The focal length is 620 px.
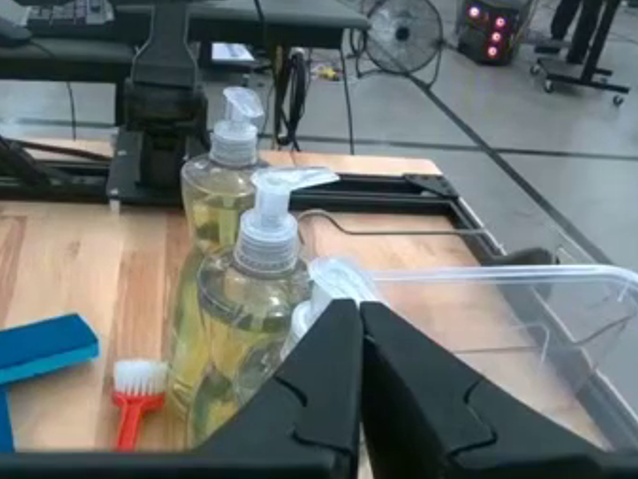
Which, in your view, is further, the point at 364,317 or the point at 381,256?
the point at 381,256

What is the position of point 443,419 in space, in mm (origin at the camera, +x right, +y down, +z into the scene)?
(13, 19, 66)

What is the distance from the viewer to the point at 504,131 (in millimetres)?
3906

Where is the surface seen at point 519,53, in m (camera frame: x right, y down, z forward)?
(1.785, -1.657, 5.495)

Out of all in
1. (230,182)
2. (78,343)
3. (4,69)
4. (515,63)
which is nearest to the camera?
(230,182)

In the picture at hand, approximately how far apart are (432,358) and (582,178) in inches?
144.04

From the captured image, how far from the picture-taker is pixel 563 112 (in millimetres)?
4443

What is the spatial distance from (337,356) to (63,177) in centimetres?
67.3

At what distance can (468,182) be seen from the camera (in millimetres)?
3139

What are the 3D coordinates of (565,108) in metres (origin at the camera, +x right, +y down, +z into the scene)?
(1.783, -0.951, 4.495)

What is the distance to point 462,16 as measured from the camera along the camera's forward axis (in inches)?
210.20

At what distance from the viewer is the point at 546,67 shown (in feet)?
16.630

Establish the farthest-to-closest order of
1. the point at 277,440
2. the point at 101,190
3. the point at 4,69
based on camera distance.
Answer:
1. the point at 4,69
2. the point at 101,190
3. the point at 277,440

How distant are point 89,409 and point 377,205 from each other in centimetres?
44.9

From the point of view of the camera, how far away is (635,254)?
2796mm

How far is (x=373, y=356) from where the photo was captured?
8.6 cm

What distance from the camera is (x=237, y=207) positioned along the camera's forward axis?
1.203 ft

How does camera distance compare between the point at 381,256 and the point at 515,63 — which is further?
the point at 515,63

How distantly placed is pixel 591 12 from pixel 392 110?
2.123 metres

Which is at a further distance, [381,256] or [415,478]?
[381,256]

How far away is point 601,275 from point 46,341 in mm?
414

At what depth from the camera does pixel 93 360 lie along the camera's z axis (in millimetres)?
489

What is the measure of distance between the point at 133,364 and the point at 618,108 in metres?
5.048
